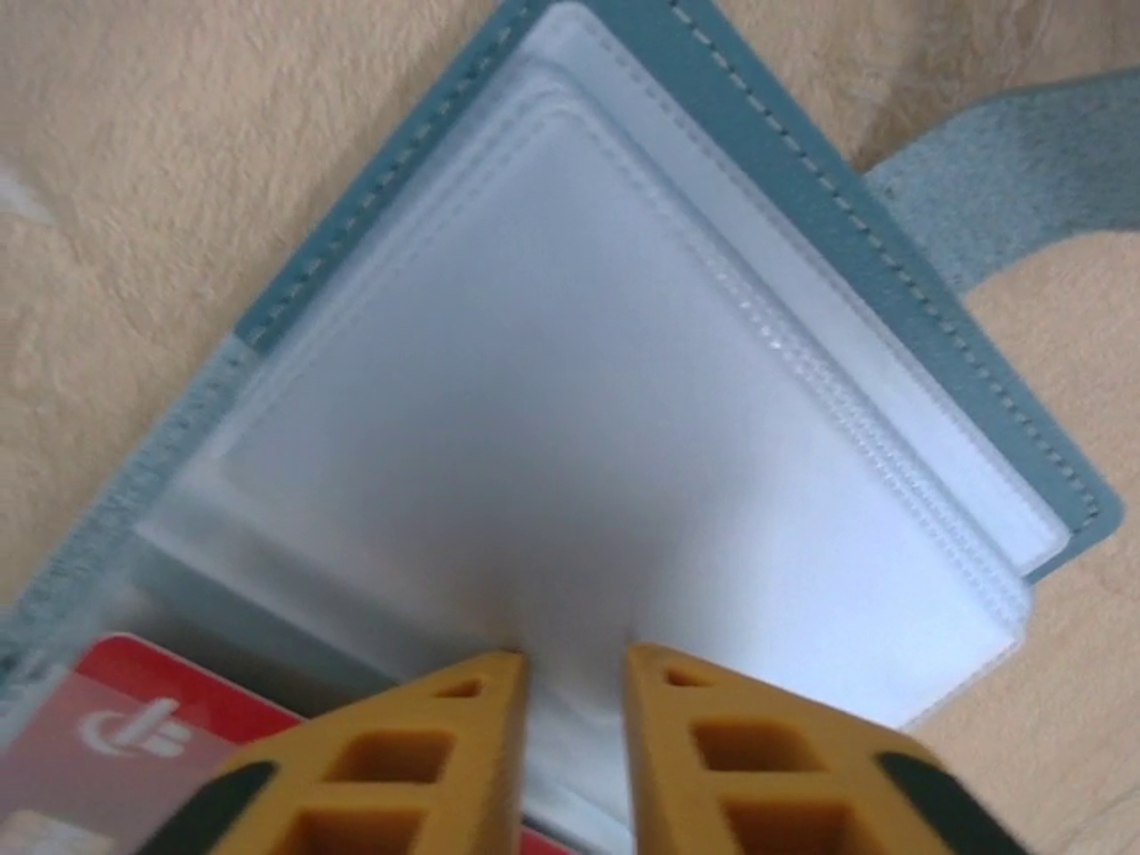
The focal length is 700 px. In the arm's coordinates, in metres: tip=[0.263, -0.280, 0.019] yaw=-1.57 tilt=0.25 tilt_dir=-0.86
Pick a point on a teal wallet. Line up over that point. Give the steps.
Teal wallet: at (802, 161)
Where the gripper would land: (568, 676)
Error right in the picture ≈ 0.024 m
Error up in the picture ≈ 0.065 m
Picture right, in the arm's axes = (cos(yaw), sin(yaw)) = (cos(-1.57), sin(-1.57)) = (0.001, -1.000)
Picture up, in the arm's axes = (-sin(yaw), cos(yaw)) = (1.000, 0.001)
Move = error right × picture right + error up × picture up = 0.024 × (0.001, -1.000) + 0.065 × (1.000, 0.001) = (0.065, -0.024) m
New position = tip + move = (0.263, -0.280) + (0.065, -0.024) = (0.328, -0.304) m
Length of the move = √(0.065² + (-0.024)²) = 0.069 m
Lined up to begin with (within 0.02 m)? 0.069 ≥ 0.02, so no
